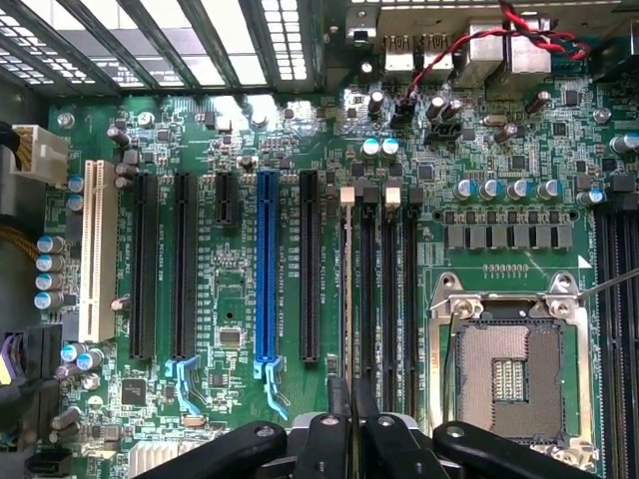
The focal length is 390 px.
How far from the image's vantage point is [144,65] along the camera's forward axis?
0.176m

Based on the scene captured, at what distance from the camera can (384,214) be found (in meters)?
0.189

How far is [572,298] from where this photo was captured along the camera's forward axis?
0.610ft

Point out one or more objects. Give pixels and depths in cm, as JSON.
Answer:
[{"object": "open processor socket", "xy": [509, 370], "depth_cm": 18.7}, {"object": "ram", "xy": [348, 300], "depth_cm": 18.9}]

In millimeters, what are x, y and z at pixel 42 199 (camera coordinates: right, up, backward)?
(-143, 23, -201)

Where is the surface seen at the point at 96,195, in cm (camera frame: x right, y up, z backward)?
(-10.5, 2.3, -18.4)

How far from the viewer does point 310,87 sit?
194 millimetres

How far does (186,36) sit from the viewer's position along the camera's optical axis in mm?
154

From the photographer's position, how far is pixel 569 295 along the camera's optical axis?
185 mm

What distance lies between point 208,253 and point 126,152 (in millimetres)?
66

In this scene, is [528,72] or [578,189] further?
[578,189]

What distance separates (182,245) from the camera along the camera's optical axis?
19.1 cm

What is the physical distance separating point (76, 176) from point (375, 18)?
0.537ft

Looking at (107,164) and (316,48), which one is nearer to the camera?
(316,48)

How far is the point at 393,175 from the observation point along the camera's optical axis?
7.70 inches

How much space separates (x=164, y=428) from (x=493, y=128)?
0.221 m

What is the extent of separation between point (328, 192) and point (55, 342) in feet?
0.501

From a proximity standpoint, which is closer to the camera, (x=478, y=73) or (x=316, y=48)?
(x=316, y=48)
